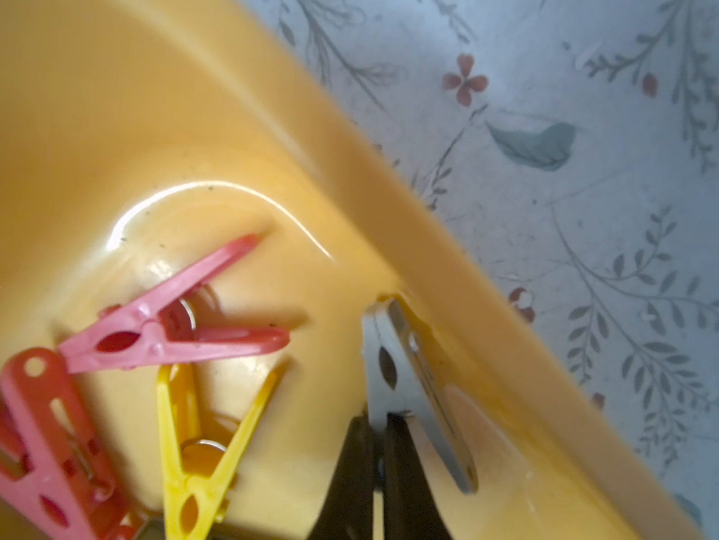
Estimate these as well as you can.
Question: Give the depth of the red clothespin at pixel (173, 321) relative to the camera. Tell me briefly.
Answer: About 85 millimeters from the camera.

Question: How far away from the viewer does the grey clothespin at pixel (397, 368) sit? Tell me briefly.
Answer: Roughly 83 millimeters.

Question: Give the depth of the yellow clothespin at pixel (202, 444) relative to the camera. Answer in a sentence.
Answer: The camera is 93 millimeters from the yellow clothespin at pixel (202, 444).

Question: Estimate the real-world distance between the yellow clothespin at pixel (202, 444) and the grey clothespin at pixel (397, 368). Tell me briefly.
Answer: Best guess: 62 millimeters.

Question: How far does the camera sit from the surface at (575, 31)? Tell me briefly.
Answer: Somewhere near 84 millimeters.

